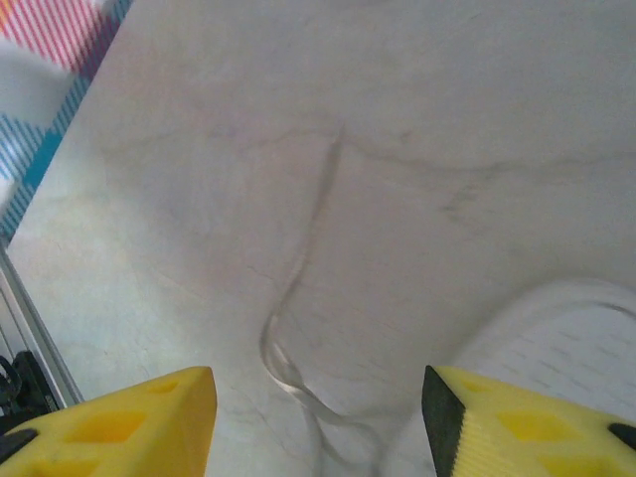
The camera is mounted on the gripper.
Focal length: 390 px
Distance from camera to the point at column 32, row 158 minus distance to the point at column 344, row 380: what is it?
A. 43.7 cm
B. 11.1 cm
C. 17.5 cm
D. 27.7 cm
Answer: D
i need the depth for the point at column 327, row 36
A. 8.3 cm
B. 31.0 cm
C. 59.8 cm
D. 16.0 cm
Answer: B
Does the point at column 358, row 244 lie farther from the camera than the point at column 161, row 452?
A. Yes
B. No
Answer: A
If I'm looking through this camera, how far away is the point at column 426, row 232?
A. 14.0 cm
B. 44.5 cm
C. 25.0 cm
Answer: C
Does the point at column 96, row 298 fall at a range of less than 22 cm from the camera?
A. Yes
B. No
Answer: B
The point at column 32, row 158 to the point at column 161, row 452, how far?
A. 32.1 cm
B. 61.9 cm
Answer: B
